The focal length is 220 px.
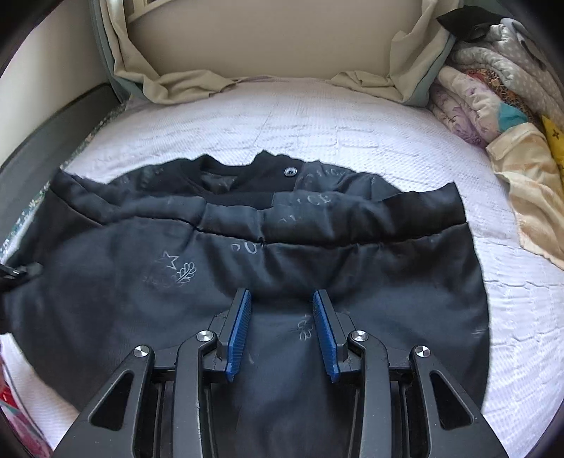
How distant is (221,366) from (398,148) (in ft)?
1.274

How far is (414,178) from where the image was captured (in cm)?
26.0

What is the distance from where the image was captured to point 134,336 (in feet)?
0.344

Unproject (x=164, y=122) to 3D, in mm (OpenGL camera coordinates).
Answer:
(-336, 347, -499)

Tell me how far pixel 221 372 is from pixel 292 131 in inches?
15.67

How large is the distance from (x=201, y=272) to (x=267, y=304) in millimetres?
45

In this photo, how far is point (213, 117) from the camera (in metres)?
0.455

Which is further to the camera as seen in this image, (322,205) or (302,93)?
(302,93)

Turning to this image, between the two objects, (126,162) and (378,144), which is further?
(126,162)

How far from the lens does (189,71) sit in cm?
60.3

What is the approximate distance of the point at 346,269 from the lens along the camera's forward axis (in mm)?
119

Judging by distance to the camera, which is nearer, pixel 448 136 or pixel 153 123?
pixel 448 136

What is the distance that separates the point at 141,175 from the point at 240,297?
275mm

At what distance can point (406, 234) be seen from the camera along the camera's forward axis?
0.111m

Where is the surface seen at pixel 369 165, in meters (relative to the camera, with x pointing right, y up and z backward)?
(0.131, 0.109, -0.282)

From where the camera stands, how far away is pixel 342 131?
355mm

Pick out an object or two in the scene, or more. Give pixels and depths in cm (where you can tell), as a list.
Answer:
- yellow pillow (555, 137)
- white dotted quilt (317, 116): 40.7 cm
- beige curtain (190, 81): 60.0 cm
- black padded jacket (353, 282): 11.6 cm

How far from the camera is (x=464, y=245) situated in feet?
0.314
